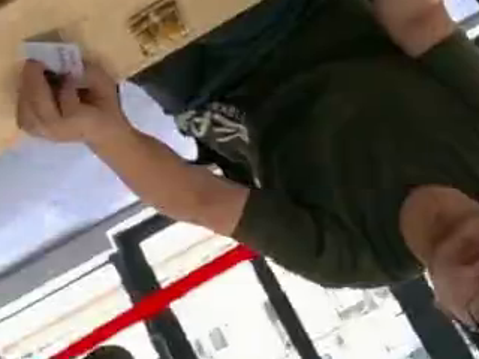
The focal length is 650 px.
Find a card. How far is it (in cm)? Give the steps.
Position in the image: (51, 57)
Edge pixels: (30, 59), (83, 59)
Apparent span = 83 - 30 = 53 px
Actual span ≈ 5.3 cm
Distance = focal length · actual span / apparent span = 650 · 5.3 / 53 = 65.0 cm
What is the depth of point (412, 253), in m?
0.97
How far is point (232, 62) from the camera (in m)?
1.07
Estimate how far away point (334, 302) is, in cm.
363.1
